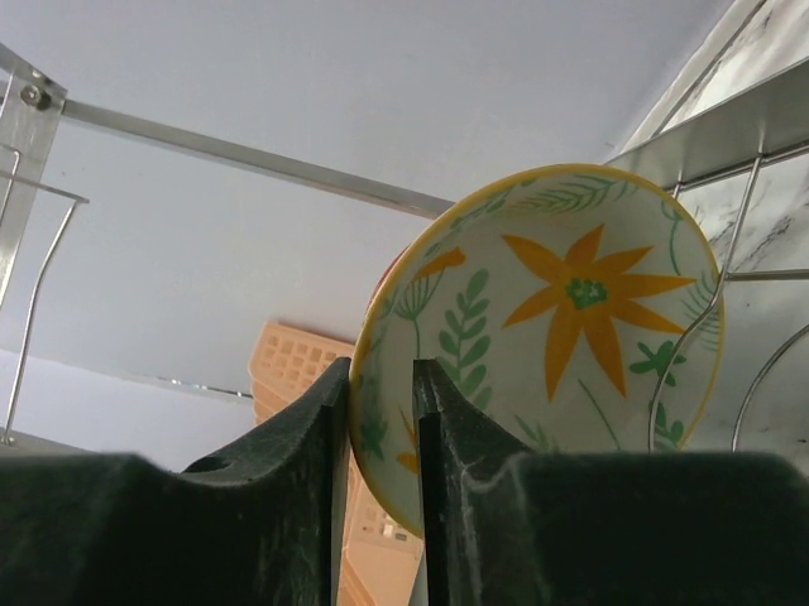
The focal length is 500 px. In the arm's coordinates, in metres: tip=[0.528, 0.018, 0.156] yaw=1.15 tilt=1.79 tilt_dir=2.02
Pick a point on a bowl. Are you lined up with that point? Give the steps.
Bowl: pixel (551, 291)
Going straight down, the gripper lands at: (384, 366)
Gap right in the picture ~ 0.036 m
Gap up in the picture ~ 0.030 m
Picture right, in the arm's axes = (cos(yaw), sin(yaw)) = (cos(1.15), sin(1.15)) = (0.408, 0.913)
Picture up, in the arm's axes = (-sin(yaw), cos(yaw)) = (-0.913, 0.408)
Move = gap right * picture right + gap up * picture up = 0.036 * (0.408, 0.913) + 0.030 * (-0.913, 0.408) = (-0.013, 0.045) m
Target = tip + move = (0.528, 0.018) + (-0.013, 0.045) = (0.515, 0.063) m
Distance to move = sqrt((-0.013)**2 + 0.045**2) = 0.047 m
Lined up (within 0.02 m)? 0.047 >= 0.02, so no
